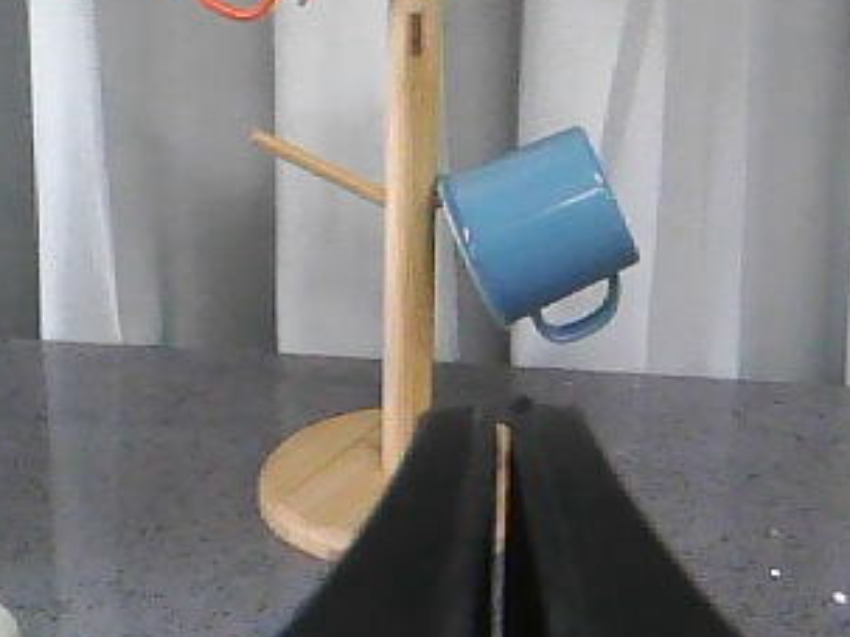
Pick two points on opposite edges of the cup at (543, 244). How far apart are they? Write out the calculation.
Real span ≈ 6.7 cm
Opposite edges: (472, 272), (621, 214)
Span in pixels = √((621 − 472)² + (272 − 214)²) = 160 px
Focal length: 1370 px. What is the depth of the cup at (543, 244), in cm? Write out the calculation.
Distance from the camera = focal length × real span / span in pixels = 1370 × 6.7 / 160 = 57.4 cm
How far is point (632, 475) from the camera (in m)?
0.65
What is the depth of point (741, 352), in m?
0.76
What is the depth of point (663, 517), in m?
0.61
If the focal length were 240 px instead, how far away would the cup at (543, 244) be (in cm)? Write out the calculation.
Distance from the camera = focal length × real span / span in pixels = 240 × 6.7 / 160 = 10.1 cm
